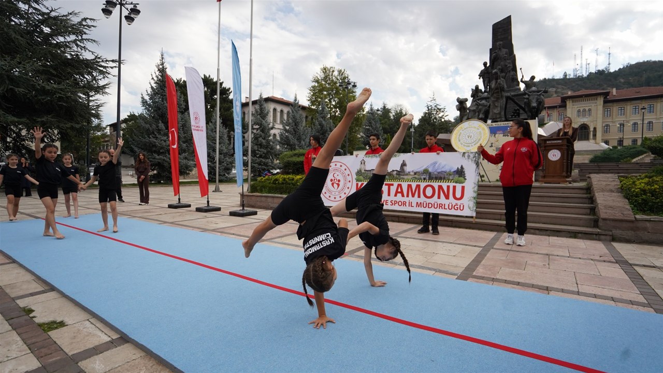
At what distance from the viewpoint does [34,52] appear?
1795cm

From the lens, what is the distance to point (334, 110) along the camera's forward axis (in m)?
43.5

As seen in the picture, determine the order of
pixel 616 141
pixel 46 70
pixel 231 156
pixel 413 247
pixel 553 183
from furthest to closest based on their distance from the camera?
pixel 616 141 → pixel 231 156 → pixel 46 70 → pixel 553 183 → pixel 413 247

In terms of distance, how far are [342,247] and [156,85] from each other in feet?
93.5

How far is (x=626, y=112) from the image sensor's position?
63.8 metres

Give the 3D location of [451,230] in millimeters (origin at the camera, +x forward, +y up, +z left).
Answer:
(7465, -1009, -2745)

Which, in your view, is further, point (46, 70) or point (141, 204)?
point (46, 70)

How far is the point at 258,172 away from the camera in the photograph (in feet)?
105

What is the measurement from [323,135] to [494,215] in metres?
29.2

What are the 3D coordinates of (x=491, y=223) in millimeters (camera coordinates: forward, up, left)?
(7461, -832, -3652)

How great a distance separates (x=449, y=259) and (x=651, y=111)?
8395cm

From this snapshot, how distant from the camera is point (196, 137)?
977 cm

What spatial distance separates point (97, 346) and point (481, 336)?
300cm

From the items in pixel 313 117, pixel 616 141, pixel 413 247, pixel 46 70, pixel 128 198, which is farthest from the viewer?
pixel 616 141

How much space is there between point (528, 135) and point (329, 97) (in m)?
39.5

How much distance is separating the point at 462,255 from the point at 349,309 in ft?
9.25

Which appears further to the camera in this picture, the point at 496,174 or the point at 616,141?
the point at 616,141

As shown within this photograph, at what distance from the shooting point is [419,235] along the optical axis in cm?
688

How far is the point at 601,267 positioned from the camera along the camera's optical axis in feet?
15.0

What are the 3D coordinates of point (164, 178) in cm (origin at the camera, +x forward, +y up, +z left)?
(2645, 61, 1345)

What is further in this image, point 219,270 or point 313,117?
point 313,117

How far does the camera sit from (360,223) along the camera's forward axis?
3545mm

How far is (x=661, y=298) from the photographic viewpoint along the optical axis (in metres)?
3.47
